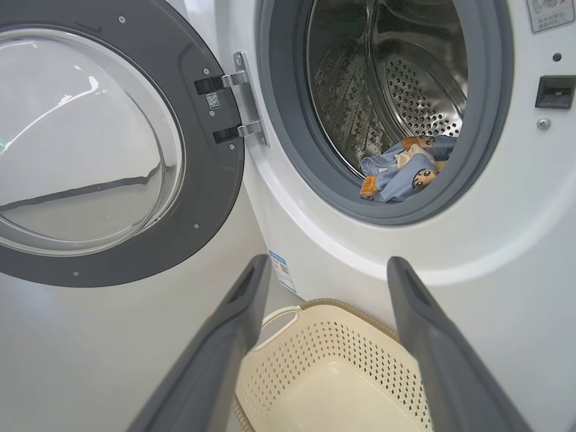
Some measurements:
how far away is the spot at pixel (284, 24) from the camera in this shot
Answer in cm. I'd estimate 36.0cm.
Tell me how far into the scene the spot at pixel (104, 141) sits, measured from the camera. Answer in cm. 40.1cm or so.
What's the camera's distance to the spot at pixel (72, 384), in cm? Roughly 62.0cm.
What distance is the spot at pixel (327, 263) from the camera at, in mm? About 474mm.
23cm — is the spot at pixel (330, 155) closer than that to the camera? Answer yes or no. no
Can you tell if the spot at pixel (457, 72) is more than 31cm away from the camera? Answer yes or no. yes
